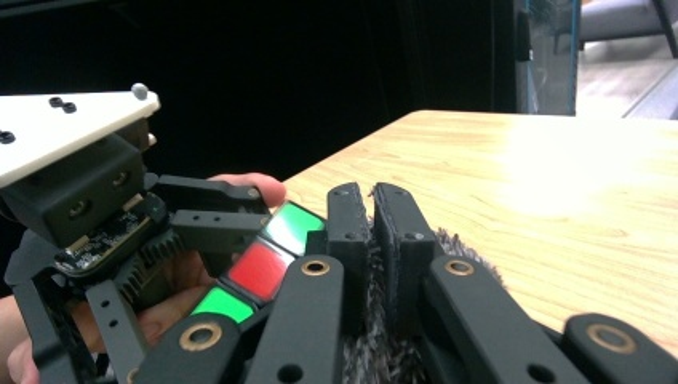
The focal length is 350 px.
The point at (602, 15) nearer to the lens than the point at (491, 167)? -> No.
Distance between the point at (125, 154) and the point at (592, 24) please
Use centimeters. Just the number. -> 312.0
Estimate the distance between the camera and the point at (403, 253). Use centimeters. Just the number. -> 7.6
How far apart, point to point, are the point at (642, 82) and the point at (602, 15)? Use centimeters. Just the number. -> 57.6
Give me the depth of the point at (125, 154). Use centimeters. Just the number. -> 13.3
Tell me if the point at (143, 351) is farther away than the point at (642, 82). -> No.
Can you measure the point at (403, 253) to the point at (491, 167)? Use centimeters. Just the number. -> 39.2
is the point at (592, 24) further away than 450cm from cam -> No.
